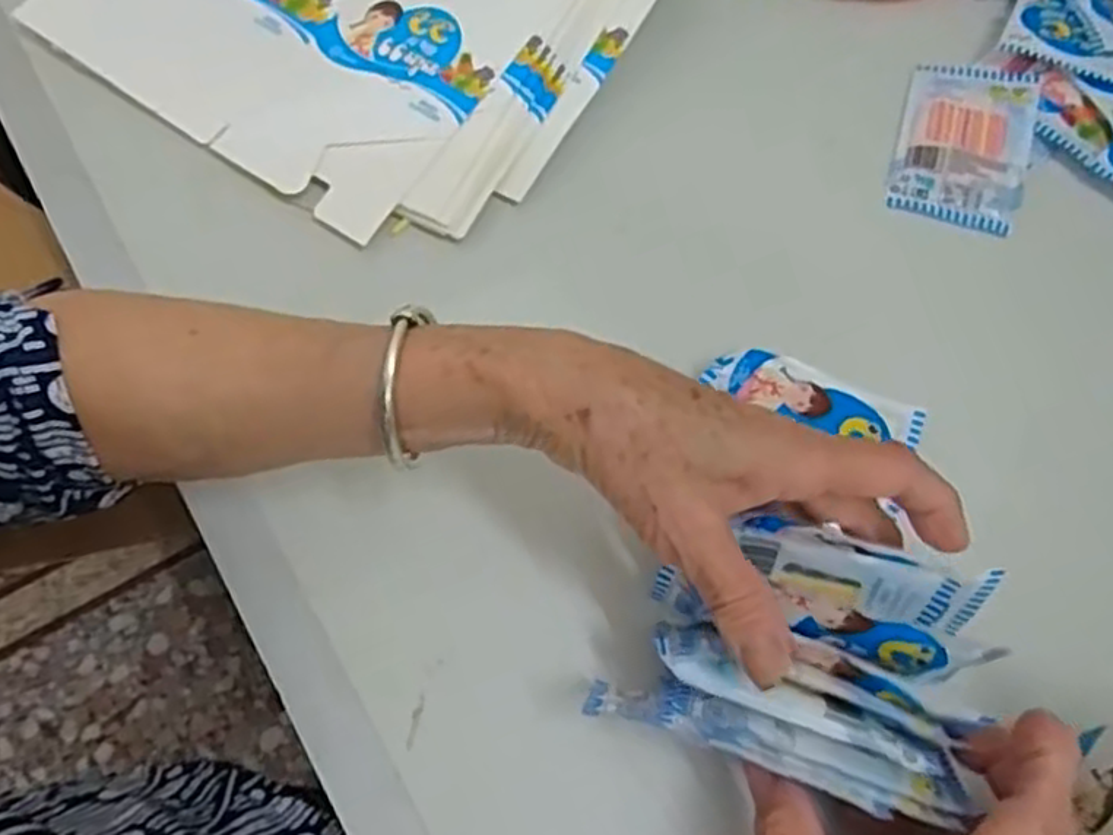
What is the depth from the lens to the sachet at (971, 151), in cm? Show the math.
Opposite edges: (983, 66), (946, 223)
Real size parallel to the image plane ≈ 8.5 cm
Size in the image = √((983 - 946)² + (223 - 66)²) = 161 px
Focal length ≈ 930 px
Depth = focal length · real size / size in the image = 930 · 8.5 / 161 = 49.1 cm
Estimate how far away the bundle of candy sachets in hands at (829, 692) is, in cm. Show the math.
Opposite edges: (591, 684), (975, 821)
Real size parallel to the image plane ≈ 14.9 cm
Size in the image = √((975 - 591)² + (821 - 684)²) = 408 px
Depth = focal length · real size / size in the image = 930 · 14.9 / 408 = 34.0 cm
